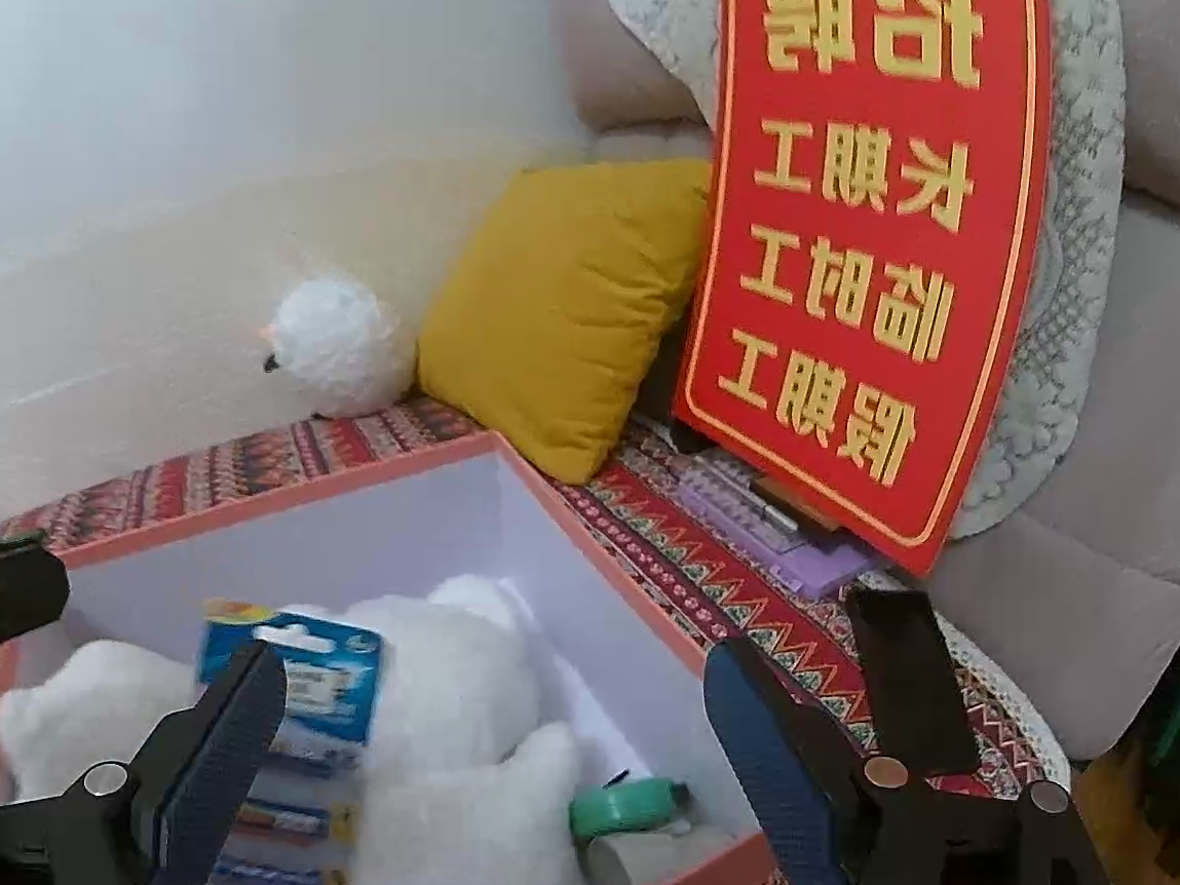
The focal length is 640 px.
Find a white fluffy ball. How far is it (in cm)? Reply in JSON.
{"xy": [335, 345], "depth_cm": 78.9}
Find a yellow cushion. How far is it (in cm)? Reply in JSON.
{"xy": [559, 308], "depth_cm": 69.3}
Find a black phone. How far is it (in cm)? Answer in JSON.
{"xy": [912, 678], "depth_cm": 38.6}
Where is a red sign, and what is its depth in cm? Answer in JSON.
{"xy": [870, 215], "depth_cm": 41.3}
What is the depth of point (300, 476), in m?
0.707
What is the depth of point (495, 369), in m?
0.749
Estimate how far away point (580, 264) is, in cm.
68.3
